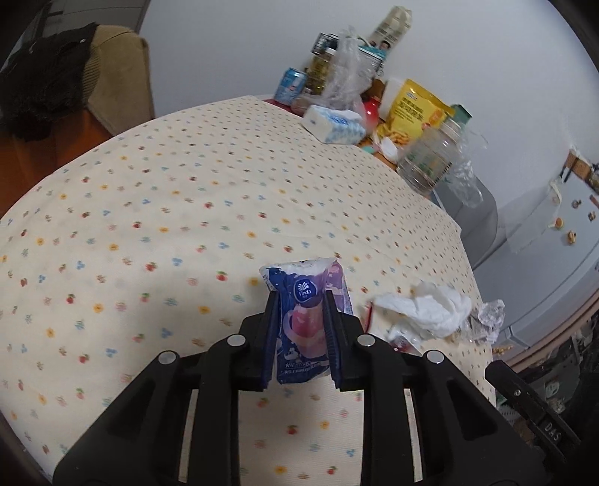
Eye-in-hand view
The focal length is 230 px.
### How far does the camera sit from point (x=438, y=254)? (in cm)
37.5 cm

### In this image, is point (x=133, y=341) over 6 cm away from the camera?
Yes

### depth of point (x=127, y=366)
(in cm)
9.4 cm

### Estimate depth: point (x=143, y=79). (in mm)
303 mm

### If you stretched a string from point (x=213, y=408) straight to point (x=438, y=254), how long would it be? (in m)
0.436 m

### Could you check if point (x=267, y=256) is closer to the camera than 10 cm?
No

